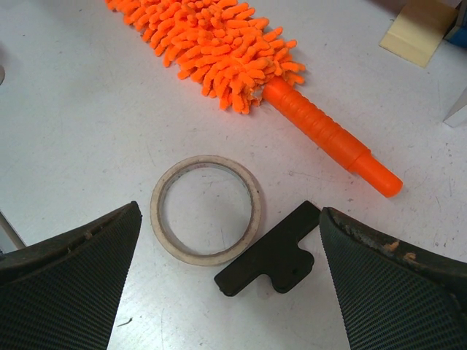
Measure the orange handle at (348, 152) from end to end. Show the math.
True span: about 13.9 cm
Edge pixels: (265, 84), (398, 192)
Span in the image = sqrt((398 - 265)^2 + (192 - 84)^2) = 171 px
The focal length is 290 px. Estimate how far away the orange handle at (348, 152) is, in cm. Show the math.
Depth = focal length * true span / span in the image = 290 * 13.9 / 171 = 23.6 cm
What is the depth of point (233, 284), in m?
0.218
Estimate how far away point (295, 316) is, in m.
0.218
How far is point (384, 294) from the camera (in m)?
0.087
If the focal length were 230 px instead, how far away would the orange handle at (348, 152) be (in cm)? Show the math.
Depth = focal length * true span / span in the image = 230 * 13.9 / 171 = 18.7 cm
